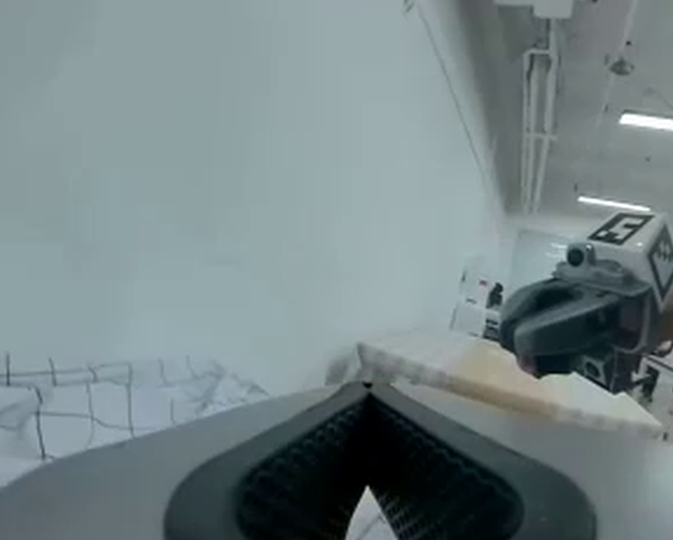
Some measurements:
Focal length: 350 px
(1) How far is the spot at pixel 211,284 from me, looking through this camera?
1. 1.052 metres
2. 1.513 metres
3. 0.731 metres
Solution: 3.
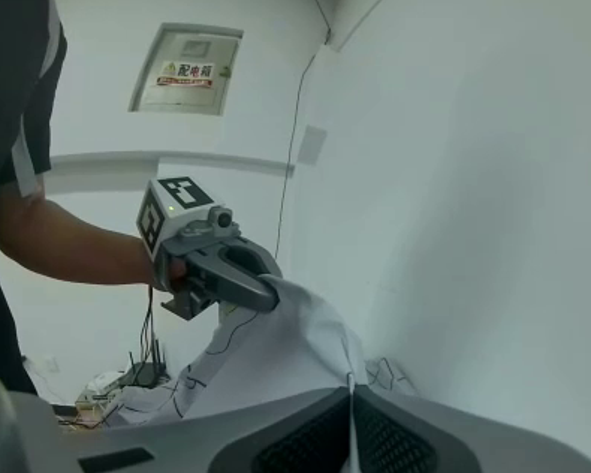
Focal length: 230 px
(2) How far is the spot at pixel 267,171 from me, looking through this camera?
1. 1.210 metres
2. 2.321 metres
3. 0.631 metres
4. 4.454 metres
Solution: 1.
